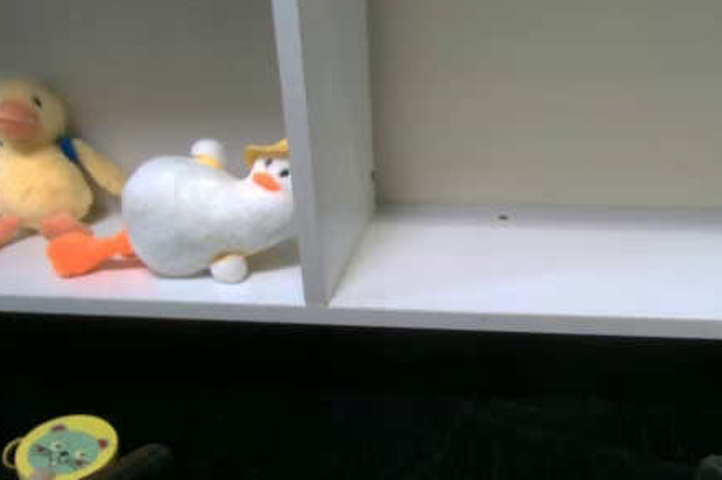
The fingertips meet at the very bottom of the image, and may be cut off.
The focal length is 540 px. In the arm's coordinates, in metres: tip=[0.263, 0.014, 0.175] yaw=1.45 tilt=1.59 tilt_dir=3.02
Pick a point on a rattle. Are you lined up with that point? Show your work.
Rattle: pixel (63, 449)
Where the gripper would land if lowered vertically: below the picture
Gap right in the picture ≈ -0.220 m
Gap up in the picture ≈ 0.155 m
Picture right, in the arm's axes = (cos(yaw), sin(yaw)) = (cos(1.45), sin(1.45)) = (0.121, 0.993)
Picture up, in the arm's axes = (-sin(yaw), cos(yaw)) = (-0.993, 0.121)
Move = gap right × picture right + gap up × picture up = -0.220 × (0.121, 0.993) + 0.155 × (-0.993, 0.121) = (-0.181, -0.200) m
New position = tip + move = (0.263, 0.014) + (-0.181, -0.200) = (0.082, -0.186) m
Distance to move = √((-0.181)² + (-0.200)²) = 0.270 m
Lined up (within 0.02 m)? 0.270 ≥ 0.02, so no
